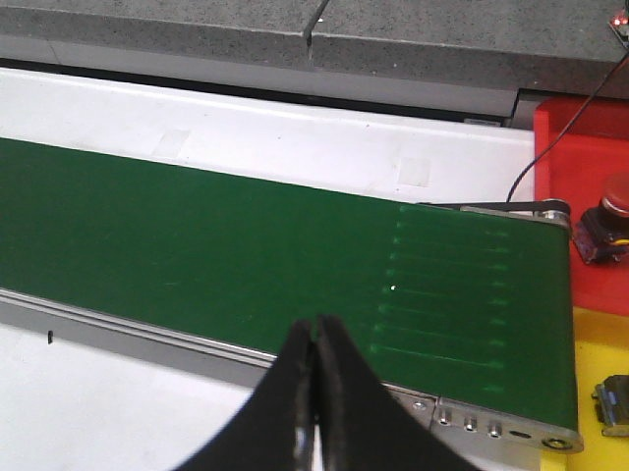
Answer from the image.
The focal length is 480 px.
Q: Camera view: the green conveyor belt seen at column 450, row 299 left or right of the gripper?
1. left 2. right
A: 2
Q: Ignoring left-right and up-down, how far ahead of the fingers along the approach axis is the green conveyor belt?
1. 11.9 centimeters 2. 18.9 centimeters
A: 2
